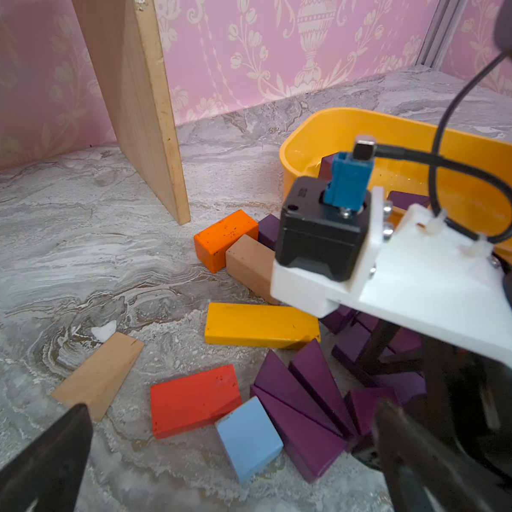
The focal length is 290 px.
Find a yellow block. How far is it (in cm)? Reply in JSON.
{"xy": [240, 324], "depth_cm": 23.0}
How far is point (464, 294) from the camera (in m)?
0.11
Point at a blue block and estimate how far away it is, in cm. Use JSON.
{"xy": [249, 436], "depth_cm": 16.8}
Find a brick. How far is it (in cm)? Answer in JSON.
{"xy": [192, 400], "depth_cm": 19.5}
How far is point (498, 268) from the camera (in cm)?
12.5
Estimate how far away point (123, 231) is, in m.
0.32
